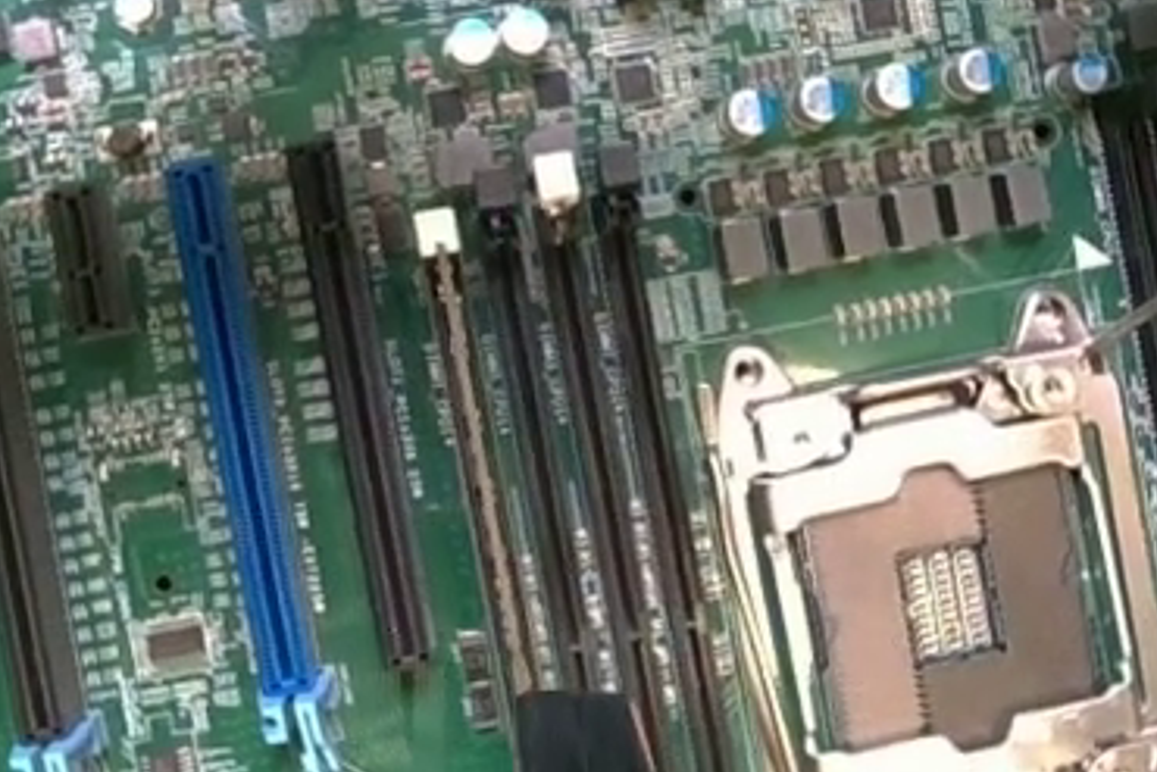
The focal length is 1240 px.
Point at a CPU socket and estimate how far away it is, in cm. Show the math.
Location: (936, 532)
Edges: (740, 636), (1152, 558)
Span in pixels = √((1152 − 740)² + (636 − 558)²) = 419 px
Actual span ≈ 7.8 cm
Depth = focal length × actual span ÷ span in pixels = 1240 × 7.8 ÷ 419 = 23.1 cm
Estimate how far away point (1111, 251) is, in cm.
22.5
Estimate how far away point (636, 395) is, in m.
0.216
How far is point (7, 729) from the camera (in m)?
0.212
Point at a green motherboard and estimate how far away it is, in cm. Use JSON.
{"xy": [10, 95], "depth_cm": 21.5}
